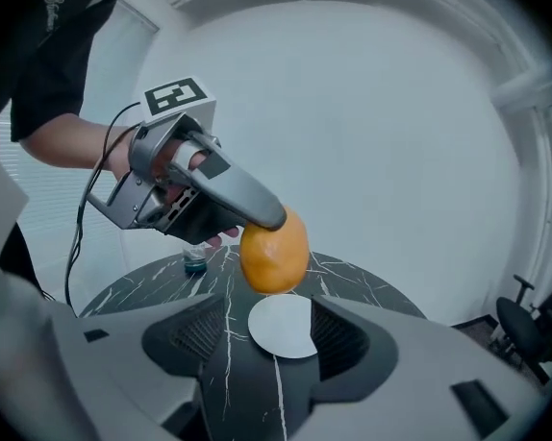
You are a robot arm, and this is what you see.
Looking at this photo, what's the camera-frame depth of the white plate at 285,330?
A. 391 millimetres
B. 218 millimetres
B.
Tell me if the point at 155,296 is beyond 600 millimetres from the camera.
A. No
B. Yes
A.
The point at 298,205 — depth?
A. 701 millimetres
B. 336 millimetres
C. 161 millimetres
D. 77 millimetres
A.
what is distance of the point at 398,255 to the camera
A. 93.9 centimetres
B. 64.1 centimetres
B.
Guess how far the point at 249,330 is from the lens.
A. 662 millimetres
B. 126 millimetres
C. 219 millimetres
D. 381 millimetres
C.
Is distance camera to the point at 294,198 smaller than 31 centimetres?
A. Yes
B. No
B.
